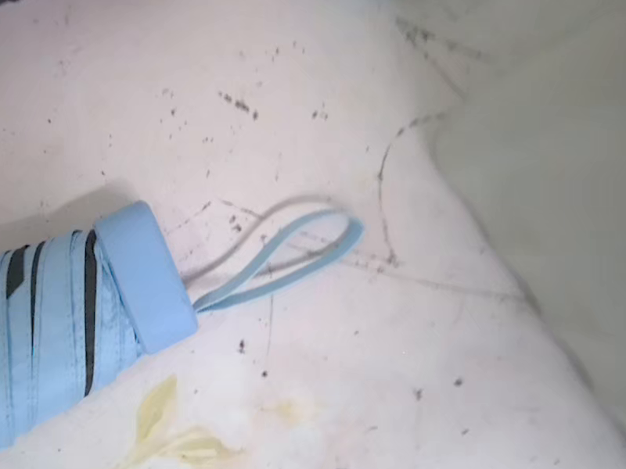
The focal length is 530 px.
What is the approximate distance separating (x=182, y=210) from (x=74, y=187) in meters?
0.048

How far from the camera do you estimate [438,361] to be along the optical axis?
9.79 inches

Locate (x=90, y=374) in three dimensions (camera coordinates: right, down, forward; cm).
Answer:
(-7.9, 4.9, 17.9)

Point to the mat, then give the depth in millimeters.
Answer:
(201, 120), 227 millimeters

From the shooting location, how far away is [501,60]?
26.7cm

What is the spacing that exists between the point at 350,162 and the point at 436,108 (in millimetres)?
43

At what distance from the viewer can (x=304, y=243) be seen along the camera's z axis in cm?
23.6

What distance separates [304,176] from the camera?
238 millimetres

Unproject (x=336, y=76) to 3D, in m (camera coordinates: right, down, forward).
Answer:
(0.008, -0.065, 0.246)

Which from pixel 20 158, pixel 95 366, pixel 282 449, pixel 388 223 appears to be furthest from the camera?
pixel 388 223

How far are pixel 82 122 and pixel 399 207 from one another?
0.140 m

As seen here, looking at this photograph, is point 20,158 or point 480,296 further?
point 480,296

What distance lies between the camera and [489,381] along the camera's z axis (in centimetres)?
25.4

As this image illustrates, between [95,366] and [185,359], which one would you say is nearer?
[95,366]

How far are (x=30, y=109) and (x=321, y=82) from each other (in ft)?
0.423

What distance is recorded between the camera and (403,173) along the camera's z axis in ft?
0.823

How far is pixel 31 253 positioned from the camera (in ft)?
0.583

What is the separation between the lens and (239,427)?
223 millimetres
